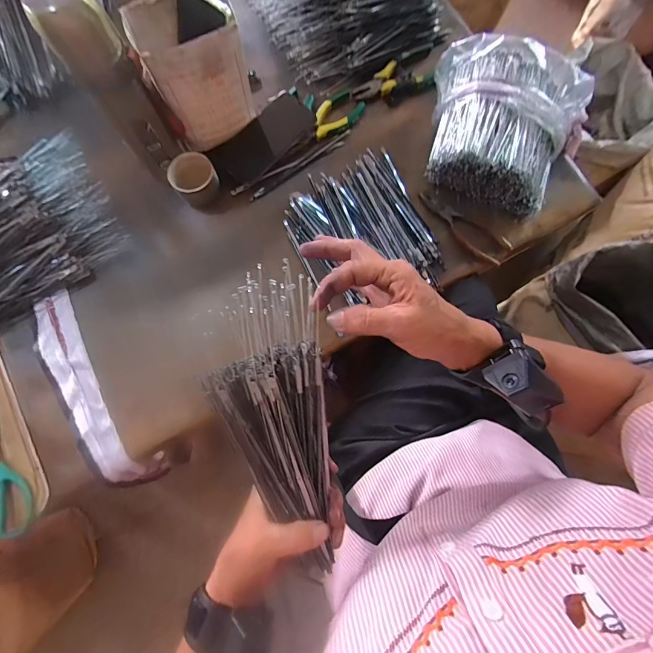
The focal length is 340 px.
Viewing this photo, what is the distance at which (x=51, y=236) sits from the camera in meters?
0.472

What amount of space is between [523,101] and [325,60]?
306mm

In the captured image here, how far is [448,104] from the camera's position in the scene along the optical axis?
0.500 m

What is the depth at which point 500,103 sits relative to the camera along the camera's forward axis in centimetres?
46.1

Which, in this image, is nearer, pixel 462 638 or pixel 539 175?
pixel 462 638

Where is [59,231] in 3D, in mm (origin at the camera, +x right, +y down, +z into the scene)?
(-369, -131, 475)

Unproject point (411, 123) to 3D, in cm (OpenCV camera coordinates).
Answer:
(14.0, -33.4, 56.5)

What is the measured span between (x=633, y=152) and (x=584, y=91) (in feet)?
1.361

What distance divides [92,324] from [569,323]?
0.786 meters

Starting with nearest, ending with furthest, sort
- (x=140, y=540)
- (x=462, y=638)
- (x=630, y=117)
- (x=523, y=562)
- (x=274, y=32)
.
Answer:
(x=462, y=638) → (x=523, y=562) → (x=274, y=32) → (x=630, y=117) → (x=140, y=540)

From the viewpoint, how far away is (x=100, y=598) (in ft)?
3.308

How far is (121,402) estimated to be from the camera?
1.593 ft

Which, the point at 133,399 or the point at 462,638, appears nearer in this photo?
the point at 462,638

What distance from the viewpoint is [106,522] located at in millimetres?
1033

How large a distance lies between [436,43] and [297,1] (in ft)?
0.792

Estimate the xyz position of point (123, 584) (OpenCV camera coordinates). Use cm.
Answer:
(-62.4, 79.4, 105.6)

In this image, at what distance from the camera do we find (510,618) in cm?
18.9

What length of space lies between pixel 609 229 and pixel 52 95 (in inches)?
46.57

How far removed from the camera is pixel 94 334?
0.496m

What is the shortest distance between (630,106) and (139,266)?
129.4 cm

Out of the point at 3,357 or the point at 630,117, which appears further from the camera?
the point at 630,117

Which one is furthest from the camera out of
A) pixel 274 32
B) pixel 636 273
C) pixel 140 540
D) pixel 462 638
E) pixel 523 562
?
pixel 140 540

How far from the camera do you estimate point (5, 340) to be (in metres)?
0.499
